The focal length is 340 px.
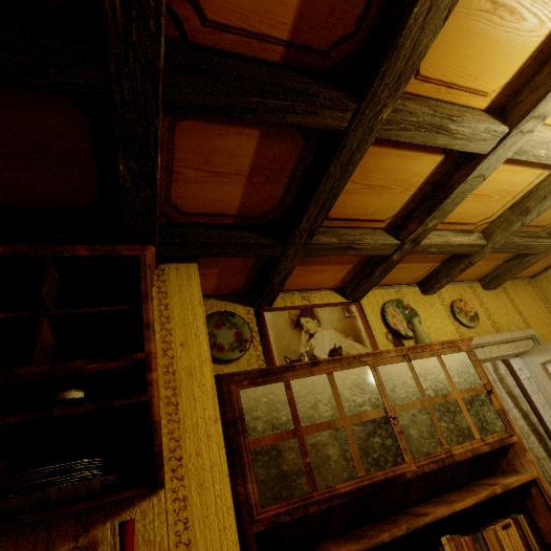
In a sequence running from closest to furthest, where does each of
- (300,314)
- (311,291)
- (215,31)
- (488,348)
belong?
(215,31) < (300,314) < (311,291) < (488,348)

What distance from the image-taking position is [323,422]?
66.6 inches

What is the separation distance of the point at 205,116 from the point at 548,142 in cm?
171

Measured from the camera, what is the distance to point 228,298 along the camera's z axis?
8.21ft

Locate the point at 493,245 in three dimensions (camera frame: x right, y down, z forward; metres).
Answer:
(1.69, -0.23, 2.58)

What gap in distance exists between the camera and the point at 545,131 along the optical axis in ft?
5.56

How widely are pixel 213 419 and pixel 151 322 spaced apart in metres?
0.52

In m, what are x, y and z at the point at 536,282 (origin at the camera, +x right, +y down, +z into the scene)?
(2.99, 0.08, 3.80)

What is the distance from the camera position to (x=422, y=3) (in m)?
1.01

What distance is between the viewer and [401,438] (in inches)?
68.3

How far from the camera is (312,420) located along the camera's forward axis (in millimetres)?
1689

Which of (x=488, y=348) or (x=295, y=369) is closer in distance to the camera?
(x=295, y=369)

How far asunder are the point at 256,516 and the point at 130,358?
87 cm

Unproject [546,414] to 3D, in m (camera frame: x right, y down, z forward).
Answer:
(2.47, 1.27, 2.99)

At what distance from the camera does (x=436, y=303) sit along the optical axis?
3.14 m

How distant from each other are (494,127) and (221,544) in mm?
2094

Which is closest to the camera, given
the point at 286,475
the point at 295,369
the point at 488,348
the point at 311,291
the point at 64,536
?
the point at 64,536

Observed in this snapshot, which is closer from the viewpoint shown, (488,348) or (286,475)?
(286,475)

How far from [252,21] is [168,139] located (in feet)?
1.68

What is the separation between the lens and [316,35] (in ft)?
3.73

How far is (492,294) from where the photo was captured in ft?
11.4

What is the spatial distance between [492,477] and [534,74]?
229 centimetres

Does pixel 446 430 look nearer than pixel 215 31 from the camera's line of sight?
No
